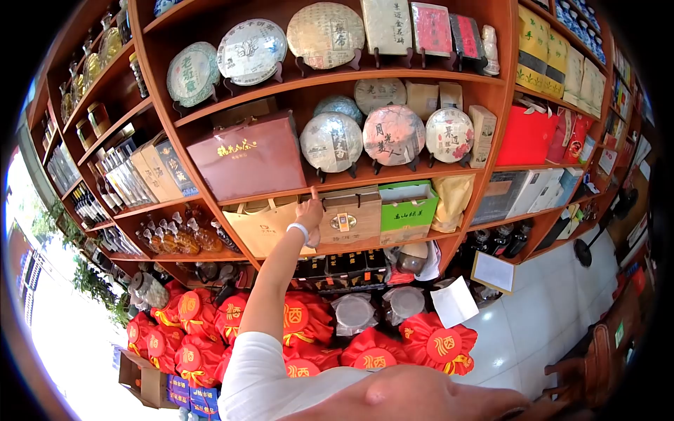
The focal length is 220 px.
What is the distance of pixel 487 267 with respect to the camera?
1.034 meters

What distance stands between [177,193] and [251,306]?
0.587 m

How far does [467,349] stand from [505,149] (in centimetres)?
93.0

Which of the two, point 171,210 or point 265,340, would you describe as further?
point 171,210

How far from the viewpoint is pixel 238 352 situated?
22.7cm

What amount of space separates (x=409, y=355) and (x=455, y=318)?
306 millimetres

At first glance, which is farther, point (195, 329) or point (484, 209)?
point (195, 329)

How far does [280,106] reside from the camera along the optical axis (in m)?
0.608

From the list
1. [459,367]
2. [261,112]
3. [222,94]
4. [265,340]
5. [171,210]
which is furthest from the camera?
[171,210]

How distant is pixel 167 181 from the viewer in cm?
58.6

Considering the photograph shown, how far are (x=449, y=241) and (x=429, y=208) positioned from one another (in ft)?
1.188

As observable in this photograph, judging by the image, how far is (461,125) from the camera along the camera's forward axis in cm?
53.7

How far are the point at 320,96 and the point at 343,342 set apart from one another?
1207 millimetres

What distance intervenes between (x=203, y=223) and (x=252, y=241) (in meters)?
0.458

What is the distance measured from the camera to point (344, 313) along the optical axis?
1041 mm

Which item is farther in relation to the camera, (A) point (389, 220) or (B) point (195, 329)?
(B) point (195, 329)

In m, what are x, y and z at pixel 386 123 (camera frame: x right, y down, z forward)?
(0.141, -0.241, 0.551)

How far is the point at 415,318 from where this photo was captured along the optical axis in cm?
96.8

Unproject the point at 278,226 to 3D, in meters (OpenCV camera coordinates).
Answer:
(-0.198, 0.056, 0.734)

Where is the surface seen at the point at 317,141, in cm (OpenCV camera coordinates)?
(-5.1, -19.3, 58.5)

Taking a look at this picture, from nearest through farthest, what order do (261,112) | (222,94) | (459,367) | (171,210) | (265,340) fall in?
(265,340) → (222,94) → (261,112) → (459,367) → (171,210)

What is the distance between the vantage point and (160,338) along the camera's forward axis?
2.740 ft

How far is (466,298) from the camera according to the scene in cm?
89.5
